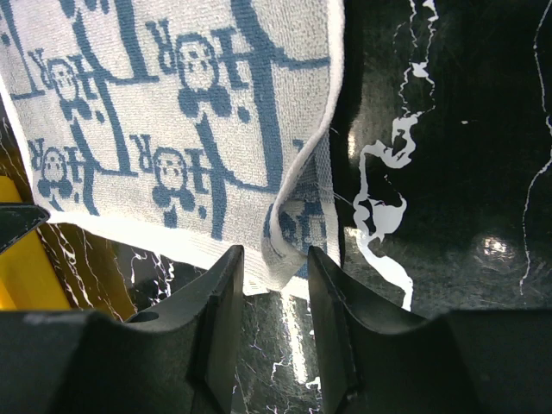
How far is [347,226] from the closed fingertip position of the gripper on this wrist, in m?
0.037

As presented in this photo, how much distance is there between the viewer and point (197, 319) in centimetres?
7.1

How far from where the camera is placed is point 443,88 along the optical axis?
117 millimetres

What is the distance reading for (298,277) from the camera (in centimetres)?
18.4

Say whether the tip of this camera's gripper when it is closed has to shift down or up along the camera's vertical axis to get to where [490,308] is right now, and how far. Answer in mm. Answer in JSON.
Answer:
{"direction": "down", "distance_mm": 21}

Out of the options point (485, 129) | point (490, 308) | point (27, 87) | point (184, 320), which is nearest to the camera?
point (184, 320)

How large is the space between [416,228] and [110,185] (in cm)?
19.1

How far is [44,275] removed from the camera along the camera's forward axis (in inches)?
14.78

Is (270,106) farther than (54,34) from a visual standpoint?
No

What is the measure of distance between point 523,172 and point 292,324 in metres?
0.147

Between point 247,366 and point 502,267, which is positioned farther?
point 247,366

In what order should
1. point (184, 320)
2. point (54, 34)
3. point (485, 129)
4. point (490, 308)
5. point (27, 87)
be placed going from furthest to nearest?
point (27, 87) → point (54, 34) → point (490, 308) → point (485, 129) → point (184, 320)

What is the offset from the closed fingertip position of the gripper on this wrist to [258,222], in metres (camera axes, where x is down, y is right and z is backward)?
(-0.013, -0.009, -0.022)

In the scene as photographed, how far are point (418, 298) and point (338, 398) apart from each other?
0.320 ft

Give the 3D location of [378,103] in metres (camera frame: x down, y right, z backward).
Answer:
(-0.042, 0.038, -0.130)

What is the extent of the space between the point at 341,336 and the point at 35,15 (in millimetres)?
252

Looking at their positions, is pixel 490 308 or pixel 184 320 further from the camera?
pixel 490 308

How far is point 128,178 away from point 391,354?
202 mm

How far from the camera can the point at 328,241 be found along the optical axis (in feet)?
0.542

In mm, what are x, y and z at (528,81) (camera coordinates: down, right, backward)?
(-40, 78, -104)

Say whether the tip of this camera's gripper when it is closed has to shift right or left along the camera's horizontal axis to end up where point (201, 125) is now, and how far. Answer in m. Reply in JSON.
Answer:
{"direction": "left", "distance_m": 0.037}

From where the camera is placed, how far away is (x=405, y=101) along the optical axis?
12.5cm

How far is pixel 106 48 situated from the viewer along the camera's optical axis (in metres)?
0.179

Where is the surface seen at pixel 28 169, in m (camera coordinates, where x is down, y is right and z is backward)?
(-0.036, -0.218, -0.291)

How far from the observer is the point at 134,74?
175 mm

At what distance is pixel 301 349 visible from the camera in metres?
0.214

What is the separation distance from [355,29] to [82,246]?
12.22 inches
